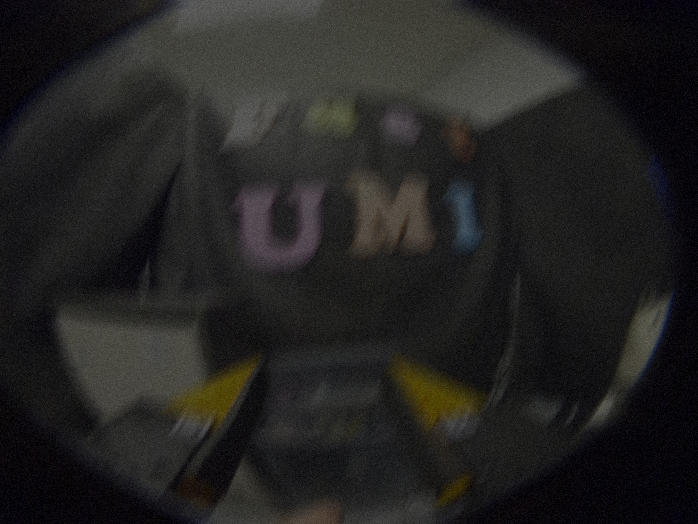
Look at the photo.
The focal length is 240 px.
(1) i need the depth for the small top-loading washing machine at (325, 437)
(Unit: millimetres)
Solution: 251 mm
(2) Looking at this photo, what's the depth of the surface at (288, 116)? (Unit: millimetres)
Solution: 752 mm
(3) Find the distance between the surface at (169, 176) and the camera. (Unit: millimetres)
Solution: 549 mm
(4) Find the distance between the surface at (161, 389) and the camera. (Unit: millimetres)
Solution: 181 mm
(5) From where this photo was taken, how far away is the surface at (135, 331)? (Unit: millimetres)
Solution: 182 mm
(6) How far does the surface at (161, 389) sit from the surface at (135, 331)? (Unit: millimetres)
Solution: 91 mm
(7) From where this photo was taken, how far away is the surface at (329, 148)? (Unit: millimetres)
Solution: 761 mm
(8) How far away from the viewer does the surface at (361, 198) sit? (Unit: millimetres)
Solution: 754 mm
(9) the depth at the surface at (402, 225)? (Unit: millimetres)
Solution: 786 mm
